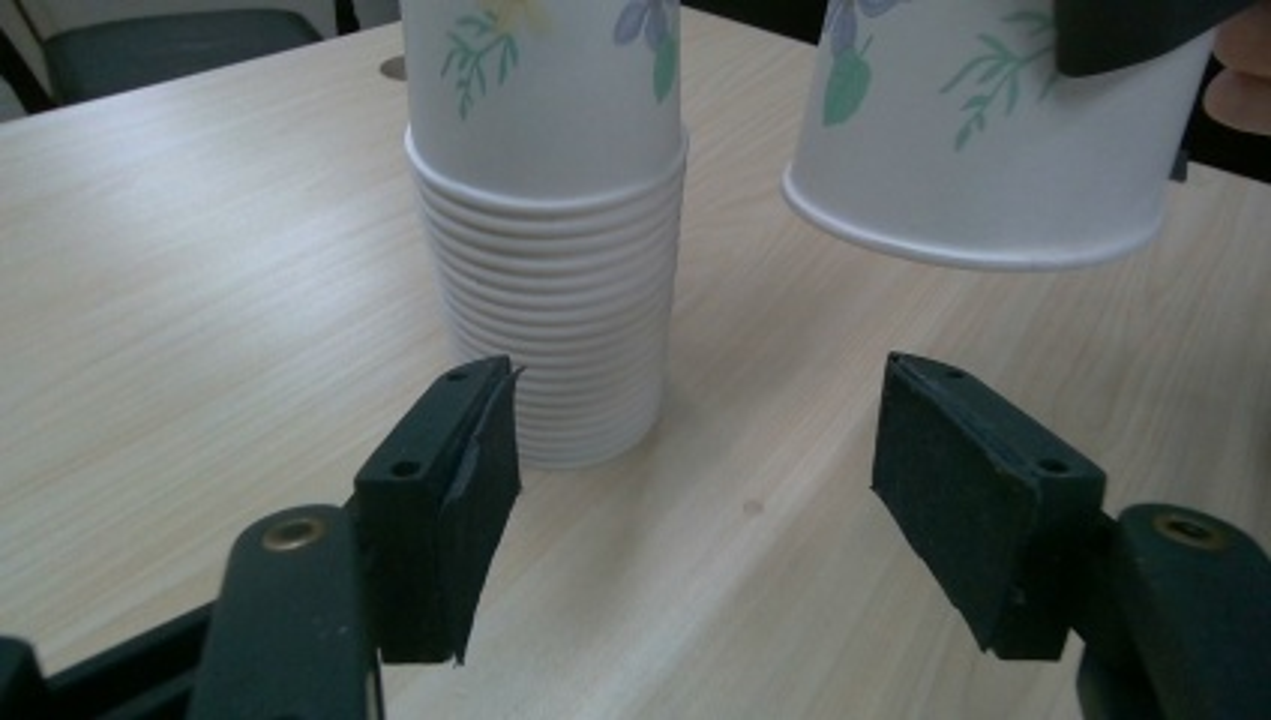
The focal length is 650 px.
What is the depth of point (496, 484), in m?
0.093
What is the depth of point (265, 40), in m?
1.037
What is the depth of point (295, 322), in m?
0.259
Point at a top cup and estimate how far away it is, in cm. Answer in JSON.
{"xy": [544, 79], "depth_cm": 12.9}
